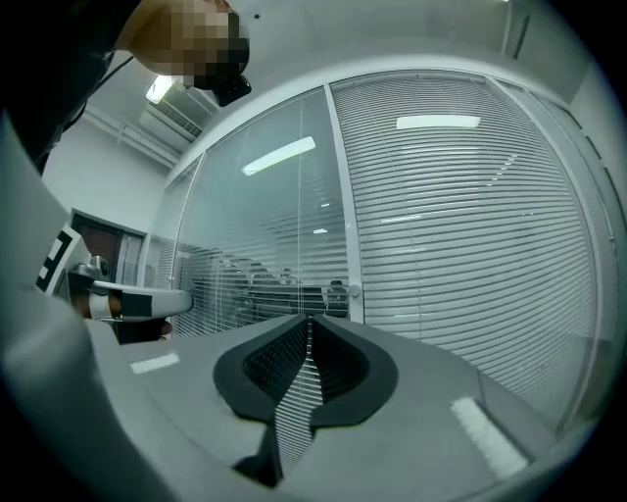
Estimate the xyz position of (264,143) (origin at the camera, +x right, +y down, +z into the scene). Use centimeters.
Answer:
(-27.7, -58.0, 70.2)

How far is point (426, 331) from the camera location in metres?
0.293

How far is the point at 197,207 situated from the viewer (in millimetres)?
832

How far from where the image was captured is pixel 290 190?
0.544 meters

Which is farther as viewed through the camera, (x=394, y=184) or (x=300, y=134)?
(x=300, y=134)

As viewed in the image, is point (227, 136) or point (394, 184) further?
point (227, 136)

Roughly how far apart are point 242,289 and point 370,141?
2.472ft

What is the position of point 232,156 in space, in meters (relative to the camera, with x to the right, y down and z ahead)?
(-0.530, -0.598, 0.807)

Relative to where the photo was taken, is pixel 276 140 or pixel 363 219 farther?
pixel 276 140

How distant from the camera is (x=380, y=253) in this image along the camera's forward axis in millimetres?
391

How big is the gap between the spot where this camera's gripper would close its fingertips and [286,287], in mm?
376

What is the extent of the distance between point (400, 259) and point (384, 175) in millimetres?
276

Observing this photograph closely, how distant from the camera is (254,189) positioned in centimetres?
62.9

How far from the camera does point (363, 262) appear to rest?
0.403 m

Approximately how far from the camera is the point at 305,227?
0.485 meters

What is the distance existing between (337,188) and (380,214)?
0.164m

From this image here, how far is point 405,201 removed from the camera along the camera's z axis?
388mm

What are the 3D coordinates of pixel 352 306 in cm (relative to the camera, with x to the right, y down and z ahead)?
(9.7, 14.8, 35.1)

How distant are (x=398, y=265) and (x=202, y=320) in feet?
2.883

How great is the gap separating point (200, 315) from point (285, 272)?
56.8cm

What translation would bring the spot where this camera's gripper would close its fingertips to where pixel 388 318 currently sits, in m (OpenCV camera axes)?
(0.202, 0.131, 0.235)

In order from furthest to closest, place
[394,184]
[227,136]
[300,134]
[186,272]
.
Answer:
[227,136]
[186,272]
[300,134]
[394,184]

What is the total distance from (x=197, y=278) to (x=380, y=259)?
0.868 m

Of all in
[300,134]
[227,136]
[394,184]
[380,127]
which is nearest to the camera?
[394,184]

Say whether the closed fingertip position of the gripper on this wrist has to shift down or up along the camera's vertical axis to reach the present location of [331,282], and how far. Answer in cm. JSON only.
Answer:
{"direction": "down", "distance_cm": 4.8}

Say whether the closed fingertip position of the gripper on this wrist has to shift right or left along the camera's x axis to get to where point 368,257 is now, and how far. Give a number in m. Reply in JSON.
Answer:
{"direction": "right", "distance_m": 0.163}

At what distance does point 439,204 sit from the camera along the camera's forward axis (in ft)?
1.129
